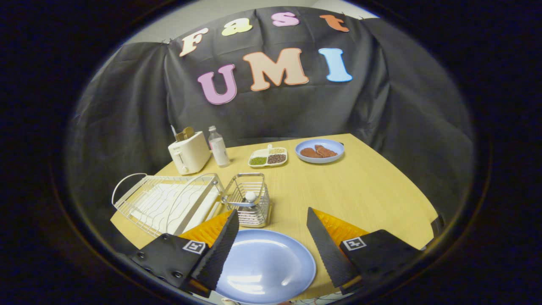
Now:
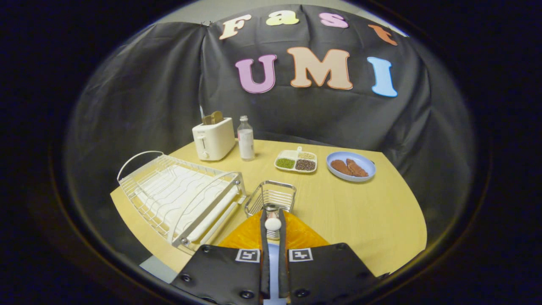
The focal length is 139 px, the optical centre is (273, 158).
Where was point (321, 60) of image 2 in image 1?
[275, 61]
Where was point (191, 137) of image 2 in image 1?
[169, 156]
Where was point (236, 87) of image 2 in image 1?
[202, 102]
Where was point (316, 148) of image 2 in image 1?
[285, 143]
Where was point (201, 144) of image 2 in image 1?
[179, 159]
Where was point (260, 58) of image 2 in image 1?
[219, 70]
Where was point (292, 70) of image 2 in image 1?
[250, 75]
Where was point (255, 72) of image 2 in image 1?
[217, 84]
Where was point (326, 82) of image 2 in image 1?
[283, 81]
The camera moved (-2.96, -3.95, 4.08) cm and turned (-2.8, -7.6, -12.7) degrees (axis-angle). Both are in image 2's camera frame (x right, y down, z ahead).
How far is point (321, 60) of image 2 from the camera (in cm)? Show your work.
Match in image 1: (275, 61)
Lens distortion: too large to triangulate
Depth ≈ 51.0 cm
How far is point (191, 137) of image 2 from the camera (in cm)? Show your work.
Match in image 1: (169, 156)
Lens distortion: too large to triangulate
Depth ≈ 89.4 cm
